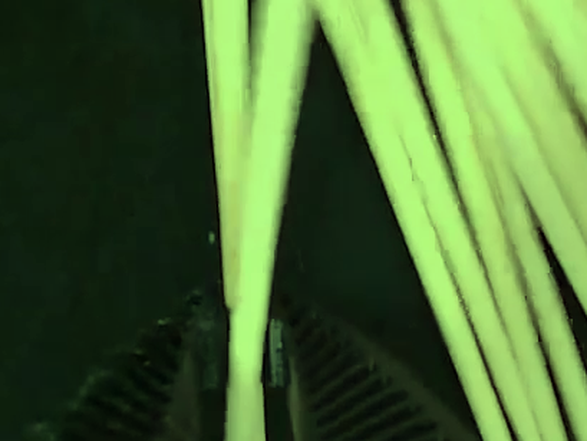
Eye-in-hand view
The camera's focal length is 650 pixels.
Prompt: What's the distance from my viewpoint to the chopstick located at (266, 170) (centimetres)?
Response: around 12cm

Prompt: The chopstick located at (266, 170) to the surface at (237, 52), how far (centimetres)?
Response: around 2cm

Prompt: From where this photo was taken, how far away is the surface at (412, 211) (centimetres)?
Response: around 13cm

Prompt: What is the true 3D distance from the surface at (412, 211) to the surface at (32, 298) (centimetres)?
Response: around 8cm

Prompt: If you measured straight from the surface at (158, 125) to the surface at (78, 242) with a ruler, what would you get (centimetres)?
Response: around 3cm

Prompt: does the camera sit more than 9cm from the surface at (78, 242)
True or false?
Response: true

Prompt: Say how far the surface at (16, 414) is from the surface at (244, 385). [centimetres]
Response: around 5cm

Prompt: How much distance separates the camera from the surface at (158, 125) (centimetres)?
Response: around 12cm

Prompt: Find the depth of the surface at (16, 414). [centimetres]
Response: around 14cm

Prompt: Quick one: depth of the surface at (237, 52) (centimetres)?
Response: around 11cm

